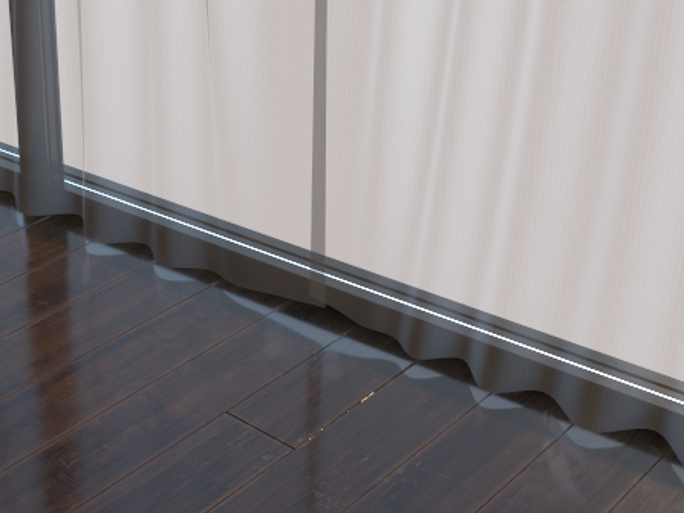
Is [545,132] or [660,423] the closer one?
[545,132]

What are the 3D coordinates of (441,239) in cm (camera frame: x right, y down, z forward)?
(14, -3, 195)

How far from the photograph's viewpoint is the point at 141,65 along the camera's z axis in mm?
2199

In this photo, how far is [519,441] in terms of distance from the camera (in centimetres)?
192

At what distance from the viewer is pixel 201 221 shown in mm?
2247

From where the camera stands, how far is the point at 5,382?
1999mm

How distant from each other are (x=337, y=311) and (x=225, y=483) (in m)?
0.46

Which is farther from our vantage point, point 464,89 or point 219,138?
point 219,138

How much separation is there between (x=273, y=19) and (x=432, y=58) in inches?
10.7

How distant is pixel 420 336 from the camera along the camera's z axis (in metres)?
2.04

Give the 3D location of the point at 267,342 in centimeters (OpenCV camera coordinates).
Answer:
(-12, 13, 212)

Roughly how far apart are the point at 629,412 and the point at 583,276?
0.21m

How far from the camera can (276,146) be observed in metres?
2.08

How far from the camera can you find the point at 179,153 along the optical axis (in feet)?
7.18

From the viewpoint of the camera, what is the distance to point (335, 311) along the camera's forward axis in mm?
2205

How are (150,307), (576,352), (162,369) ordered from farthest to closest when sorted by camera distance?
(150,307), (162,369), (576,352)

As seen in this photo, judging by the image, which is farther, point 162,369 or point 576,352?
point 162,369

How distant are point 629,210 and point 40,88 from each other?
1080 mm

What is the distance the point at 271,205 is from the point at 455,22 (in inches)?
19.0

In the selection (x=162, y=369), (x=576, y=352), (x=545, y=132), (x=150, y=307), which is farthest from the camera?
(x=150, y=307)

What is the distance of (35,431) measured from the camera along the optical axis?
6.23 feet

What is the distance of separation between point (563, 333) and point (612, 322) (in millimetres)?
120

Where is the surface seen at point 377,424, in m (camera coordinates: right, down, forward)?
(0.05, 0.24, 1.94)
